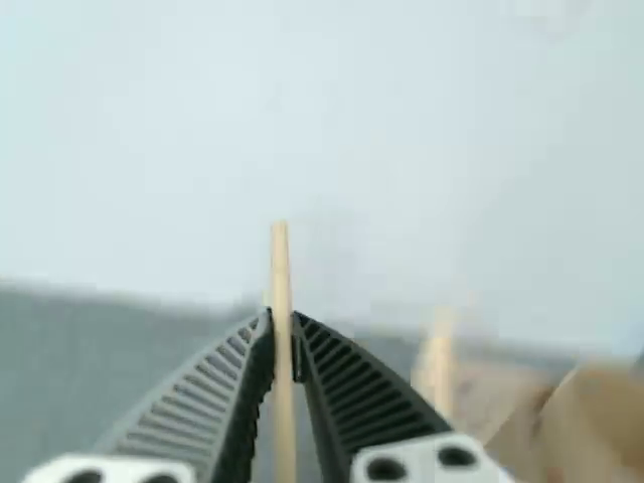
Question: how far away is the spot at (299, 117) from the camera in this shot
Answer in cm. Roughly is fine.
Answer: 37

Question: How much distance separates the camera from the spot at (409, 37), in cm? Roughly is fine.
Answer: 34

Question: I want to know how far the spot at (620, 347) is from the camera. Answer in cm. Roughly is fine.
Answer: 55

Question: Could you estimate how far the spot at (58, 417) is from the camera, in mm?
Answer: 329

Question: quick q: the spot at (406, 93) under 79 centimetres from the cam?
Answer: yes

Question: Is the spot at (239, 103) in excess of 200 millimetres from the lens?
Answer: yes

